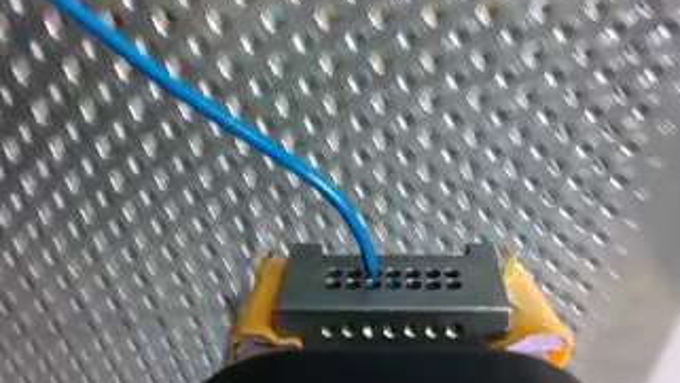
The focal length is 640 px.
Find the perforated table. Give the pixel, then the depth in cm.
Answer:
[568,79], 25.4 cm

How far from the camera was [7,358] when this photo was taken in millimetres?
400

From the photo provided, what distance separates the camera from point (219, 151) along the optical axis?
286mm

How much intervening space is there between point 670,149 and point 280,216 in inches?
7.20

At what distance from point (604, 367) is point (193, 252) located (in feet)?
0.873

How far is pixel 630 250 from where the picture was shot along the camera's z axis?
32.3 centimetres

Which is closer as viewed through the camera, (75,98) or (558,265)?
(75,98)

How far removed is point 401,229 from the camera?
1.039 ft

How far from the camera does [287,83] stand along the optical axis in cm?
26.0

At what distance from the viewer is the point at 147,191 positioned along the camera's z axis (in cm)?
30.6

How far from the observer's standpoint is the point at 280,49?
0.819ft

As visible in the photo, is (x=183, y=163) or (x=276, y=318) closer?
(x=276, y=318)

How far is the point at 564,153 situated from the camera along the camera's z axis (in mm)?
280

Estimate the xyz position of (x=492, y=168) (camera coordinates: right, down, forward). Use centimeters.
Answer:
(7.0, -1.1, 28.7)

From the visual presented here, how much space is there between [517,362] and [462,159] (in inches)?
7.98

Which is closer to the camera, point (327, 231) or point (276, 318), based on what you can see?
point (276, 318)

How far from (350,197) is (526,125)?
8.8 centimetres

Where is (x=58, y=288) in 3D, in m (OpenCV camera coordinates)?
(-0.150, 0.052, 0.354)
